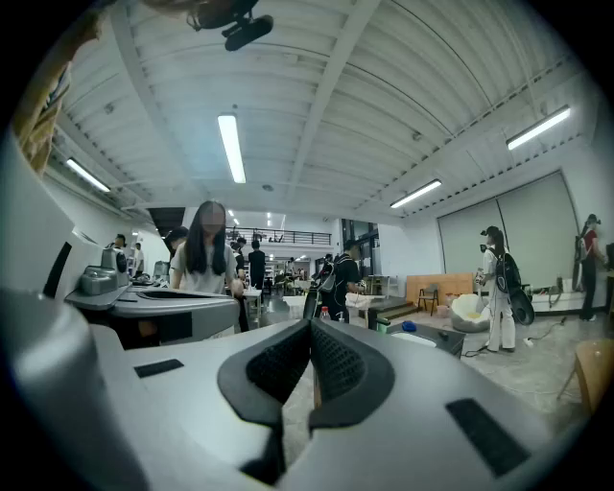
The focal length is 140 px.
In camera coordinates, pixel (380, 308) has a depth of 353 centimetres.
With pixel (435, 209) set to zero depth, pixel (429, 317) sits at -67 centimetres.
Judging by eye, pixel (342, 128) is 162 centimetres from the camera.
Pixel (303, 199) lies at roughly 362 centimetres from the camera.
